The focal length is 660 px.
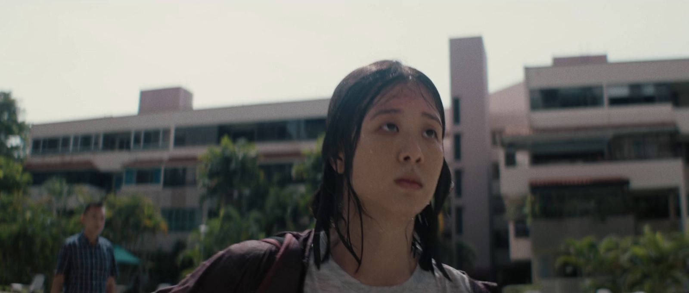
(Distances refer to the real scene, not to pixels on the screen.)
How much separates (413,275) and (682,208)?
27.9 meters

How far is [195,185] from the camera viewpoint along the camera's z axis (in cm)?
3806

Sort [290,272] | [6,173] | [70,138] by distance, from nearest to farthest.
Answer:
[290,272] < [6,173] < [70,138]

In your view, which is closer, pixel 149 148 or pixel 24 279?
pixel 24 279

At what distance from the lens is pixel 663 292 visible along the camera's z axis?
19.8 meters

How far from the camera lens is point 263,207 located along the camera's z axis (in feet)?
100

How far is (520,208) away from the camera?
28406 mm

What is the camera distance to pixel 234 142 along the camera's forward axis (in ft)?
122

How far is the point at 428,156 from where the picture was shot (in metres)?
1.75

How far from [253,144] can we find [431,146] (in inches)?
1258

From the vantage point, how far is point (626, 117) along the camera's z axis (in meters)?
28.6

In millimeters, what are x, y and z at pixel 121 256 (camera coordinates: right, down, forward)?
(-10292, 5082, 30562)

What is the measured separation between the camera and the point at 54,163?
42062 millimetres

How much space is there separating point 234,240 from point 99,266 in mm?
22348

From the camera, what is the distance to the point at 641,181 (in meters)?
26.6

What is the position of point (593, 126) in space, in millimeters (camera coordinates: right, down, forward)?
(10829, -852, 28766)

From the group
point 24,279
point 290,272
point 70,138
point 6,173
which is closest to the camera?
point 290,272

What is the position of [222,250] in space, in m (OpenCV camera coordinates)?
(-0.31, 0.26, 1.66)

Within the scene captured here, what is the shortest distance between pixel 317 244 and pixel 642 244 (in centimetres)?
2161

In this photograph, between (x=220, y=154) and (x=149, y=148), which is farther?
(x=149, y=148)

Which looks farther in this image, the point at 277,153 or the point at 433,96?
the point at 277,153

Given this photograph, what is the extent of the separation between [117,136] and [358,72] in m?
41.8

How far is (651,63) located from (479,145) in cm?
1000
